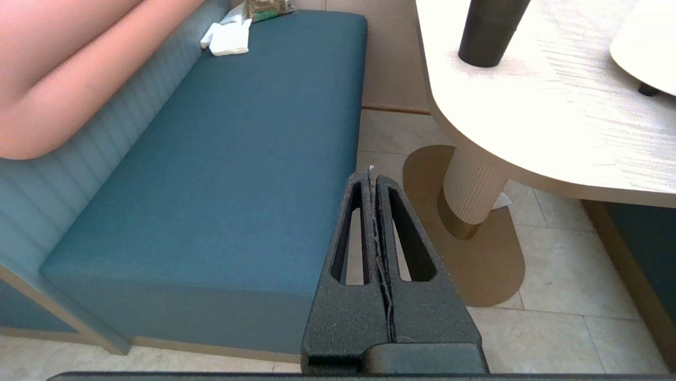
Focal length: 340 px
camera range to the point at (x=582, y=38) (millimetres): 586
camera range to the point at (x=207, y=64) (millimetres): 1062
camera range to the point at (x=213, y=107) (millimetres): 916
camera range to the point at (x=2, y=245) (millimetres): 577
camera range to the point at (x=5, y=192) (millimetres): 564
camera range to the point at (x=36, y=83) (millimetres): 538
